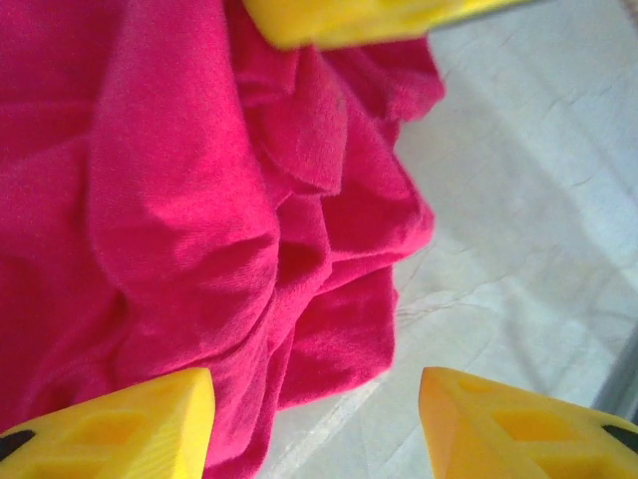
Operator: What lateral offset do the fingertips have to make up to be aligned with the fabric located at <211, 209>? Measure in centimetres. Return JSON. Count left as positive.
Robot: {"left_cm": 2.5}
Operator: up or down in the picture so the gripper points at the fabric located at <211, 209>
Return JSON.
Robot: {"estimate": "up"}
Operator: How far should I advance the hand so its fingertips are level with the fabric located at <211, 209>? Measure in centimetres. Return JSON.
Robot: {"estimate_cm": 2.0}
